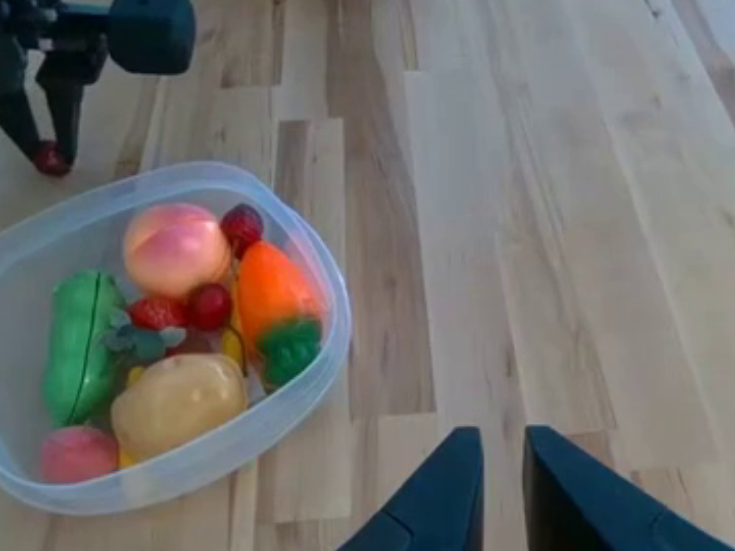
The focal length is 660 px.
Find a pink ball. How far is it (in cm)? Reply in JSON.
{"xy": [78, 449], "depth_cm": 28.6}
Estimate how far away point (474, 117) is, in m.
0.460
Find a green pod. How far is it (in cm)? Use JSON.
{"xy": [82, 366], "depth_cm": 30.9}
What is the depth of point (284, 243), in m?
0.347
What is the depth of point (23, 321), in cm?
33.6
